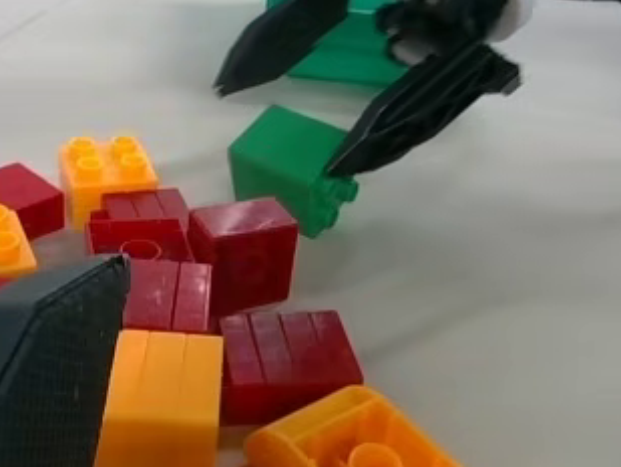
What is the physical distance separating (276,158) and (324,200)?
25 millimetres

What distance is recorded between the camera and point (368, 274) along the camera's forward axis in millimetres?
286

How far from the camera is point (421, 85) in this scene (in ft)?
0.969

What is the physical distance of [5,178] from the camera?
0.944 feet

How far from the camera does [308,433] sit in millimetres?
182

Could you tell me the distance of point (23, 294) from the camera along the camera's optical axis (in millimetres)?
81

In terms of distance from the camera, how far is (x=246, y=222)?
256 millimetres

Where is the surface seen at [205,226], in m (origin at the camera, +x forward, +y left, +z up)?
(0.251, 0.033, 0.002)

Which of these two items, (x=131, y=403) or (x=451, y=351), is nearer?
(x=131, y=403)

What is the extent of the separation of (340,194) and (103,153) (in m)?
0.091

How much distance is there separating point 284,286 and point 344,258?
0.034m

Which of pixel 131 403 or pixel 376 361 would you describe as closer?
pixel 131 403

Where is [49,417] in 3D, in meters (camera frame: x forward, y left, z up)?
(0.076, 0.025, -0.017)

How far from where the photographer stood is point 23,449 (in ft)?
0.229

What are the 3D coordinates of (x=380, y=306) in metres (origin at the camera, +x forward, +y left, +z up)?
(0.272, -0.024, -0.025)

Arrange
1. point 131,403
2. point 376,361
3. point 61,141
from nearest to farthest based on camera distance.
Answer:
point 131,403, point 376,361, point 61,141

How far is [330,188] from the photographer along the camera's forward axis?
0.298m

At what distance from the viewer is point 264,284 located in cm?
26.4

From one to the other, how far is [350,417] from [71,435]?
116 mm

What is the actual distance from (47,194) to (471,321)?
15.4 centimetres

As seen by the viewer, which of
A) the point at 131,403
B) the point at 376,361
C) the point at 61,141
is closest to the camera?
the point at 131,403

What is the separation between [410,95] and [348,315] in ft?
0.286
